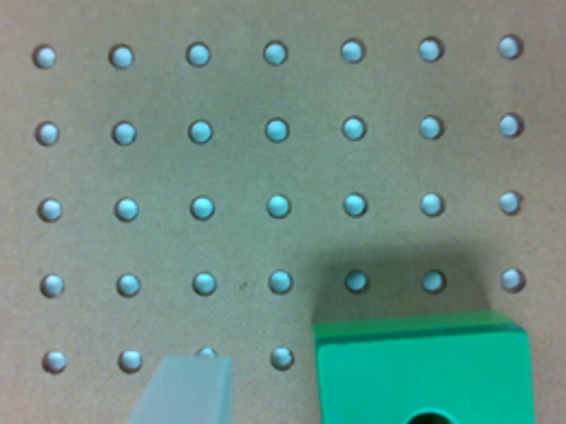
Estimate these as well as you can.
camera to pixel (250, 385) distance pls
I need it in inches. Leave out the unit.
8.9

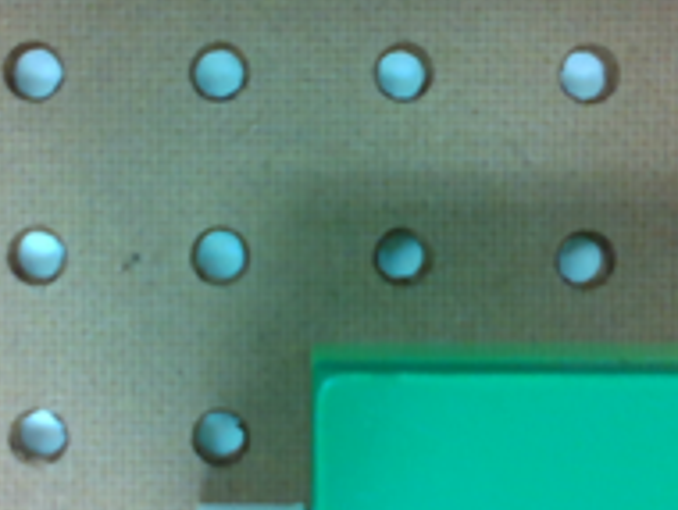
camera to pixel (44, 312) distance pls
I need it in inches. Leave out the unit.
5.9

